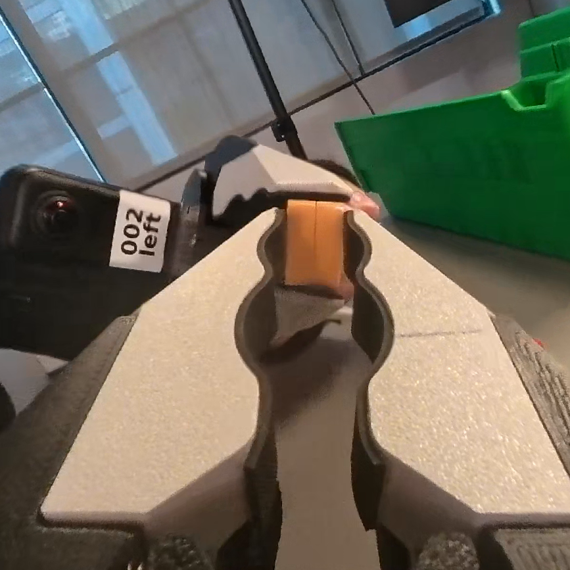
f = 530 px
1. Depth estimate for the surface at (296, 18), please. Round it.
It's roughly 267 cm from the lens.
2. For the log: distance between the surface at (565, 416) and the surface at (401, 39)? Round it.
Best guess: 299 cm.
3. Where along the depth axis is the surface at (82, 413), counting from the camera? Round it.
That's 8 cm.
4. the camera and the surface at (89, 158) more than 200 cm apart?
Yes
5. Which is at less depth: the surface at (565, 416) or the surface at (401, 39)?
The surface at (565, 416) is closest.
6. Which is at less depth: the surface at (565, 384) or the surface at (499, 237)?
The surface at (565, 384) is in front.
